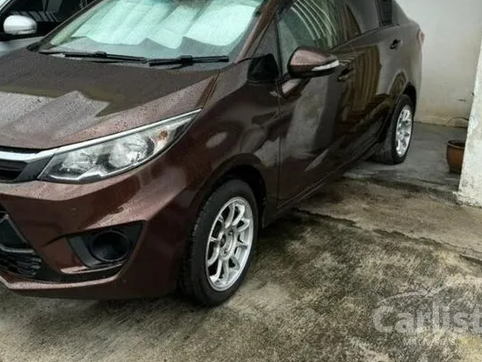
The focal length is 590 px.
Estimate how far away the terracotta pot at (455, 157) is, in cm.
462.1
